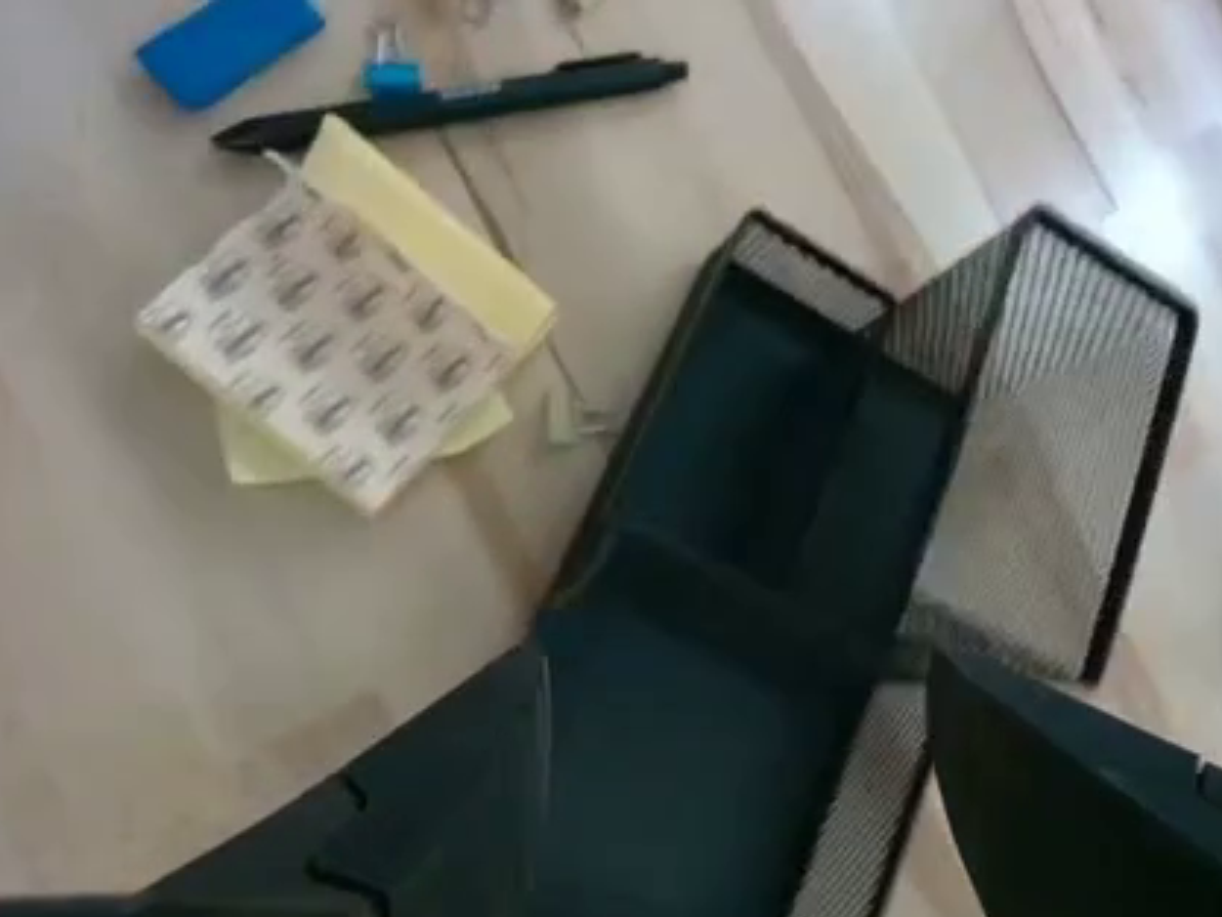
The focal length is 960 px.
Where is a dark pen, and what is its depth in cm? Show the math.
Position in the image: (613, 74)
Opposite edges: (215, 142), (683, 63)
Apparent span = sqrt((683 - 215)**2 + (142 - 63)**2) = 475 px
Physical span ~ 14.2 cm
Depth = focal length * physical span / apparent span = 960 * 14.2 / 475 = 28.7 cm
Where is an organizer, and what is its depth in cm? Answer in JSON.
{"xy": [863, 449], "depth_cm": 30.7}
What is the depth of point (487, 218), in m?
0.28
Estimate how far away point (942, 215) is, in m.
0.34
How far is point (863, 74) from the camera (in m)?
0.34
